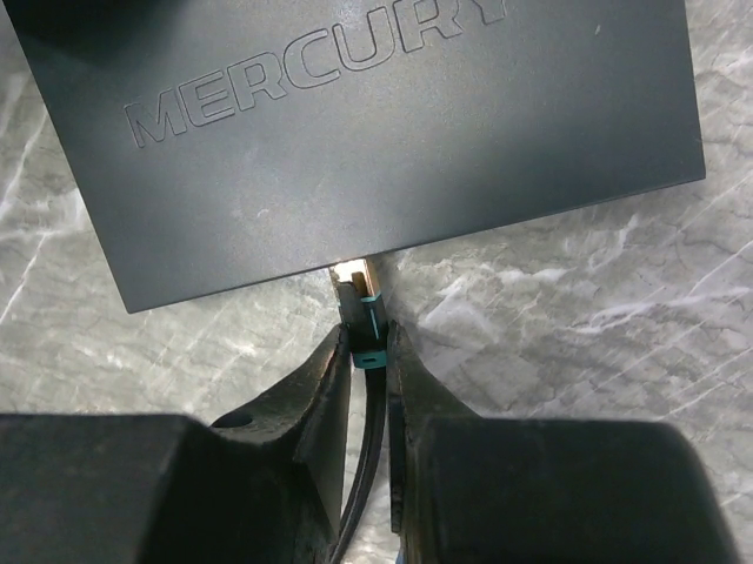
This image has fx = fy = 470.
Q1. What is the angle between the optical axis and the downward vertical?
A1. 20°.

